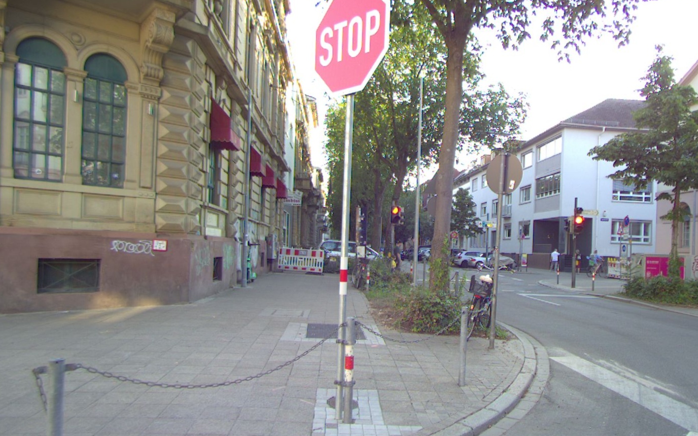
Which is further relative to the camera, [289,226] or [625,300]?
[289,226]

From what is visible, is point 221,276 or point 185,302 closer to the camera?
point 185,302

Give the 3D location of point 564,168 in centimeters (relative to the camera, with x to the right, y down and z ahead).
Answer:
(1631, -365, 3659)

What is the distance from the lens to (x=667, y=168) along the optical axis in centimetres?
1527

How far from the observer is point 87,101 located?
9231 mm

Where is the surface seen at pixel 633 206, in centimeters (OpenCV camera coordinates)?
(2189, -88, 3654)

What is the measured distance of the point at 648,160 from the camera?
637 inches

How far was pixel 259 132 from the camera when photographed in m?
18.9

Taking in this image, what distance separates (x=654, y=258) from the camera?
58.9 feet

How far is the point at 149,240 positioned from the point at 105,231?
0.72m

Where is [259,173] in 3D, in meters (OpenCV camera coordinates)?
(-3.01, -1.45, 17.66)

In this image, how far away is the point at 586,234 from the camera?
36831 millimetres

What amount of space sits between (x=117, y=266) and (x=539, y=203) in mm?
36844

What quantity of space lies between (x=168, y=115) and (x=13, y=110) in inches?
90.2

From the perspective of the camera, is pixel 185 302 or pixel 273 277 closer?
pixel 185 302

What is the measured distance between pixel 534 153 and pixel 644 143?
2692 cm

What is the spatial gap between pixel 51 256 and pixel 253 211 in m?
10.8

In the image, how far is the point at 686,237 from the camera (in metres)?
22.8

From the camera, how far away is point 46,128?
8837 millimetres

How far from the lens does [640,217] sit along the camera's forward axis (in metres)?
36.6

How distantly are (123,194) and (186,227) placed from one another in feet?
4.20

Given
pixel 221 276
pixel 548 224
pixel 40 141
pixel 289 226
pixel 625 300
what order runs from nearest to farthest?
pixel 40 141 → pixel 221 276 → pixel 625 300 → pixel 289 226 → pixel 548 224

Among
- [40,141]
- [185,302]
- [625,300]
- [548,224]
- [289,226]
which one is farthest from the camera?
[548,224]
